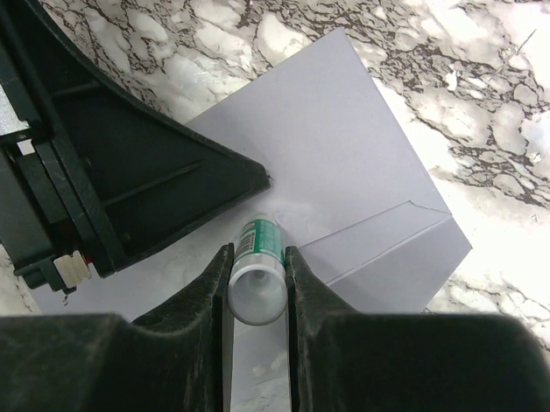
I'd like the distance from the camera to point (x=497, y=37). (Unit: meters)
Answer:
0.166 meters, roughly.
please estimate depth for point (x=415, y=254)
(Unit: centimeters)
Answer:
The depth is 17.3 centimeters.
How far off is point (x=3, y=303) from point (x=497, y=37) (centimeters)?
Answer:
About 30.2 centimeters, straight-line.
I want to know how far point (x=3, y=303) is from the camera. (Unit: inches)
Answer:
Estimated at 7.8 inches.
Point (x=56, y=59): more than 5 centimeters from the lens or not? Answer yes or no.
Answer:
Yes.
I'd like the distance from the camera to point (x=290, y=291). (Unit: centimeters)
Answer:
Somewhere near 10.6 centimeters.
